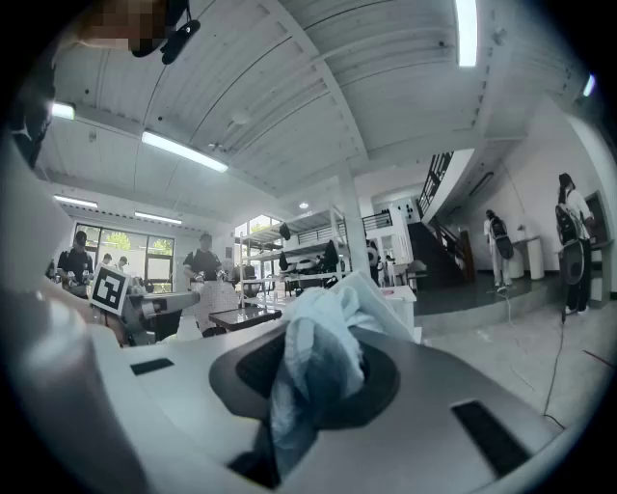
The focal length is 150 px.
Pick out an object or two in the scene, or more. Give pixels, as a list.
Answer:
- cloth [323, 363]

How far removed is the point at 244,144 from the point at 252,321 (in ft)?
7.590

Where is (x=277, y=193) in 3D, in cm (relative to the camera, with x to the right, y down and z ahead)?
(-72.1, -118.2, 298.6)

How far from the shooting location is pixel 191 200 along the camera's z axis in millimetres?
2792

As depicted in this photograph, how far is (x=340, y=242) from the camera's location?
199.9 centimetres

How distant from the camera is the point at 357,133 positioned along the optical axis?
1578 millimetres

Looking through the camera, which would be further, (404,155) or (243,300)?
(243,300)

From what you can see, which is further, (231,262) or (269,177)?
(231,262)

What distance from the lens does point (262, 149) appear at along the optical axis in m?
1.891

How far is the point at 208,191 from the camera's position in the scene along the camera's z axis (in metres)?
2.648

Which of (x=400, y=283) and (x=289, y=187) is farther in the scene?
(x=400, y=283)

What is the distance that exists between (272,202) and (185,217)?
2835 millimetres

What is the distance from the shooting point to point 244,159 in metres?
2.029

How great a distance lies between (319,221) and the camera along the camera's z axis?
2.285m

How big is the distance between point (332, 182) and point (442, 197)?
361.1 cm

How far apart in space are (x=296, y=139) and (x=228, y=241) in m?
5.167

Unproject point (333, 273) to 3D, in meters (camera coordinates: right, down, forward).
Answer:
(0.264, 0.299, 1.676)

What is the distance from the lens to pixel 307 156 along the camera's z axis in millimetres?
2170
